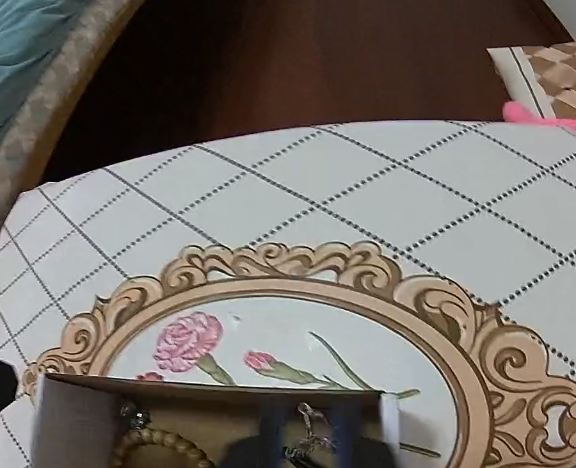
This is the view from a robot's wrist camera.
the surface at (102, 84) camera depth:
51.7 in.
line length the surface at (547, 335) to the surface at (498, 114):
32.2 in.
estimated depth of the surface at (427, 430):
6.9 in.
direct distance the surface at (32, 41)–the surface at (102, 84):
35.8 in.
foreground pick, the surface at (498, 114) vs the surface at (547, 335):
The surface at (547, 335).
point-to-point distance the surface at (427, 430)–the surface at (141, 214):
9.9 in.
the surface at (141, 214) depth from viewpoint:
11.7 in.
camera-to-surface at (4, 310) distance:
11.8 in.
